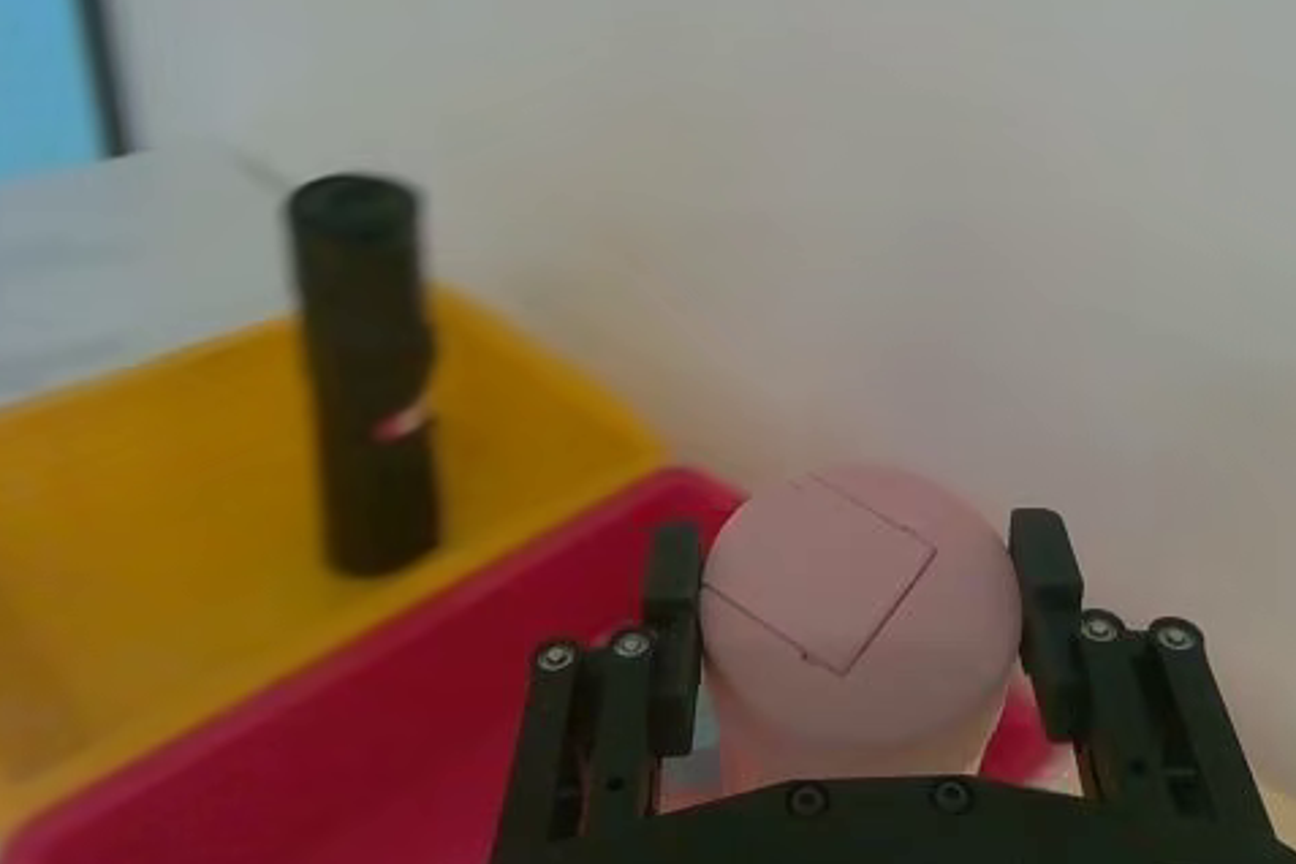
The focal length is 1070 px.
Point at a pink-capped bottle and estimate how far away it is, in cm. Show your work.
Pixel: (849, 615)
Edges: (706, 636), (1020, 610)
Size in pixels = √((1020 - 706)² + (636 - 610)²) = 315 px
Actual size ≈ 4.7 cm
Distance from the camera = focal length · actual size / size in pixels = 1070 · 4.7 / 315 = 16.0 cm
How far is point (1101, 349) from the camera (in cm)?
31.4
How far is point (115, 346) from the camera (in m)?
0.46
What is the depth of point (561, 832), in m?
0.13
